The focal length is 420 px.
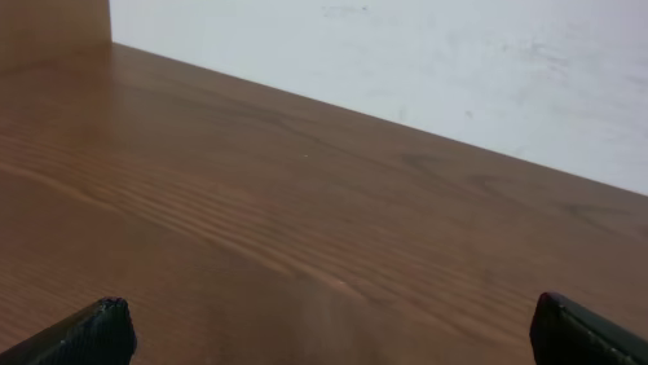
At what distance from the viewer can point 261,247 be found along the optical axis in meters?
0.354

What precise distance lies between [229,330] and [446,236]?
0.228 meters

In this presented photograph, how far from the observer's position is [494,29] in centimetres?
51.4

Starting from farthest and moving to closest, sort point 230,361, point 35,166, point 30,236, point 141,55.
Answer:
point 141,55
point 35,166
point 30,236
point 230,361

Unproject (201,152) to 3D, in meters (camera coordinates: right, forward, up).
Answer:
(-0.135, 0.460, 0.034)

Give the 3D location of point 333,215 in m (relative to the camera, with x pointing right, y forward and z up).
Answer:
(0.009, 0.408, -0.032)

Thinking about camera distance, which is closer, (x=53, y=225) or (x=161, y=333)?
(x=161, y=333)

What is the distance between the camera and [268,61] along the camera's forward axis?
0.625 metres

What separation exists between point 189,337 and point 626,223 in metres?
0.498

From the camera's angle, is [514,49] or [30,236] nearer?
[30,236]

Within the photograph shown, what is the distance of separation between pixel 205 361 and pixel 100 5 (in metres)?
0.616

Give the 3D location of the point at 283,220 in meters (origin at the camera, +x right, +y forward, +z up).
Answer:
(-0.037, 0.389, -0.035)

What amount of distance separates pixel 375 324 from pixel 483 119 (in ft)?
1.223

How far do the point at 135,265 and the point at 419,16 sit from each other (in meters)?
0.440

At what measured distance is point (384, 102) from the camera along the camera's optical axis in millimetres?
604

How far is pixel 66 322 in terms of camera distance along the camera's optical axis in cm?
7.8

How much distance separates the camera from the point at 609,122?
1.731ft

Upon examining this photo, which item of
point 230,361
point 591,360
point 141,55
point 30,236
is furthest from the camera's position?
point 141,55

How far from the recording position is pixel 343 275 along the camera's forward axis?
1.128 feet

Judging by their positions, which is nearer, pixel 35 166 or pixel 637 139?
pixel 35 166

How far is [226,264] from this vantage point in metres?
0.331

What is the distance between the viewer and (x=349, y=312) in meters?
0.313

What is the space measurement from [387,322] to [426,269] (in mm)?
75
